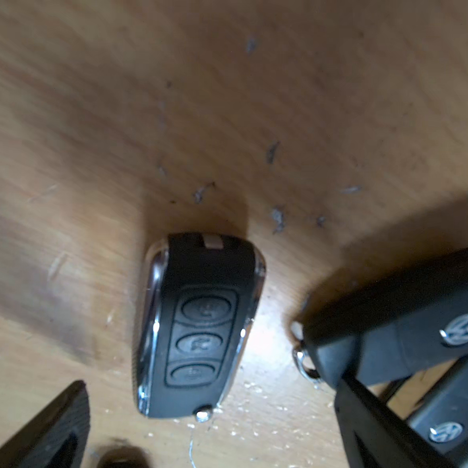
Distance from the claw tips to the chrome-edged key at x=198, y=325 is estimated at 3.5 centimeters.
